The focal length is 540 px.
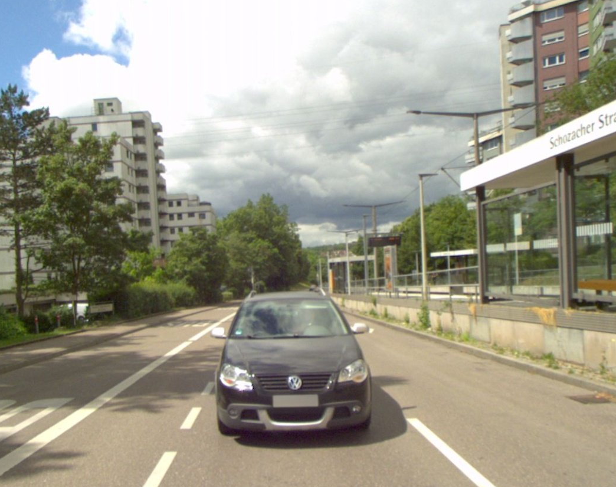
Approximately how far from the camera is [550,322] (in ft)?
31.3

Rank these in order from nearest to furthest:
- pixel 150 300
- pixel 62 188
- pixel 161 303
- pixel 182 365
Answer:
pixel 182 365, pixel 62 188, pixel 150 300, pixel 161 303

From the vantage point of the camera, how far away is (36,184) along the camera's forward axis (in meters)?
29.3

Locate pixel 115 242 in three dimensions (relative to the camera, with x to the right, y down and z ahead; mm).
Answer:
(-9490, -5, 25545)

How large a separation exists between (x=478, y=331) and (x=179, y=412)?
812 cm

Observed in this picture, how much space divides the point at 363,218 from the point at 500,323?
17187mm

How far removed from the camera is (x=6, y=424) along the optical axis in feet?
21.8

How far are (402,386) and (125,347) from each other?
396 inches

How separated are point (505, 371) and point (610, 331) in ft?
8.09

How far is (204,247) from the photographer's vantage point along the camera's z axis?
1930 inches

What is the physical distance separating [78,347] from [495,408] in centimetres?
1216

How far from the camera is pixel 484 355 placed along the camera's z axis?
37.7ft

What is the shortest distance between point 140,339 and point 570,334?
14.0 m

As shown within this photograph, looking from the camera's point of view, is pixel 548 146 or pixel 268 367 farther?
pixel 548 146

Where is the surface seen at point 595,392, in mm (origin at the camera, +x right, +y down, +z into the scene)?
(3844, 2049, 7484)

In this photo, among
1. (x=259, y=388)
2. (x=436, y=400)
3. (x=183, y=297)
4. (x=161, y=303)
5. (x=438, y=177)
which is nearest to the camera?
(x=259, y=388)

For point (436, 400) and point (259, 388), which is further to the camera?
point (436, 400)

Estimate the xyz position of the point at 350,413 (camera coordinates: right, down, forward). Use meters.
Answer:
(0.38, 1.68, 5.18)

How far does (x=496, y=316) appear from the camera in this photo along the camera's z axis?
38.7 ft

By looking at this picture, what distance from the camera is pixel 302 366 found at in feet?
17.9

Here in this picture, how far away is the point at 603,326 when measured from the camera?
317 inches

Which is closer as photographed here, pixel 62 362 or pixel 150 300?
pixel 62 362

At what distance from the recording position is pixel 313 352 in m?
5.89
